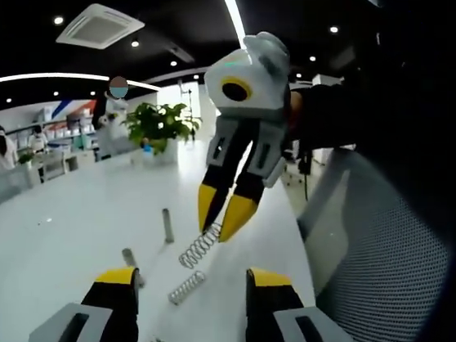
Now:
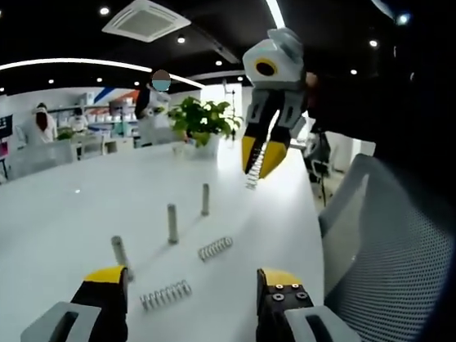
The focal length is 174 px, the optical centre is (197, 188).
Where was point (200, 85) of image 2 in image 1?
[156, 88]
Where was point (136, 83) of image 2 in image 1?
[92, 93]
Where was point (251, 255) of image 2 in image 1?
[229, 283]
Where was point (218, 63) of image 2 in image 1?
[173, 63]
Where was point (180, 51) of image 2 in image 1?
[134, 55]
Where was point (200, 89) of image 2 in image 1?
[157, 92]
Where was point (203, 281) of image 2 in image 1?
[181, 326]
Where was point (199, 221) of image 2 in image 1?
[165, 249]
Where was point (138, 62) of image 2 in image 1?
[94, 71]
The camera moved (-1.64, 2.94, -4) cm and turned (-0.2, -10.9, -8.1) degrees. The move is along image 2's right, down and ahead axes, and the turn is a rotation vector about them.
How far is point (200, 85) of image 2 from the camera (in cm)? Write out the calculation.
Same point in image 1: (156, 88)
Lens distortion: too large to triangulate
Depth by eye: about 483.2 cm
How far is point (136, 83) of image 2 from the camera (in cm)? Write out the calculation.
Same point in image 1: (92, 93)
Lens distortion: too large to triangulate
Depth by eye: about 421.2 cm
